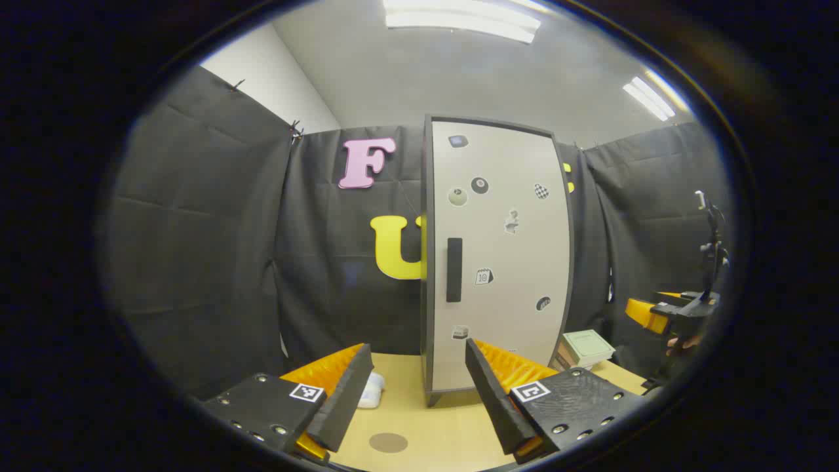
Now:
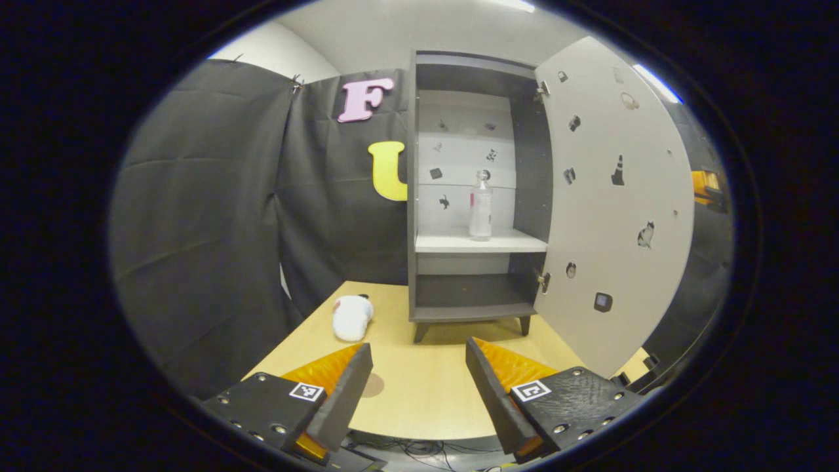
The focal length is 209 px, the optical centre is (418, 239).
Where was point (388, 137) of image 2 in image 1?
[390, 211]
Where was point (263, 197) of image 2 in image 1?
[263, 263]
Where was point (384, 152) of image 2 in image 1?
[386, 227]
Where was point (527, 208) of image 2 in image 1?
hidden
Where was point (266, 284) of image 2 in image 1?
[266, 350]
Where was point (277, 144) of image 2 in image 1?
[277, 208]
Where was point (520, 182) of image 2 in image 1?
hidden
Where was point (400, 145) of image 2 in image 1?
[402, 221]
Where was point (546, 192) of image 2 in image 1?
hidden
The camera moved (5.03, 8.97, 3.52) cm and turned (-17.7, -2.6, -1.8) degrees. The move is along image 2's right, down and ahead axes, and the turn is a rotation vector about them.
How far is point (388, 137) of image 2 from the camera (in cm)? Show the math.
Match in image 1: (390, 211)
Lens distortion: too large to triangulate
Depth by eye ≈ 88.2 cm
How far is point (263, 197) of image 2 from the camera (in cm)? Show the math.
Match in image 1: (263, 263)
Lens distortion: too large to triangulate
Depth by eye ≈ 83.0 cm
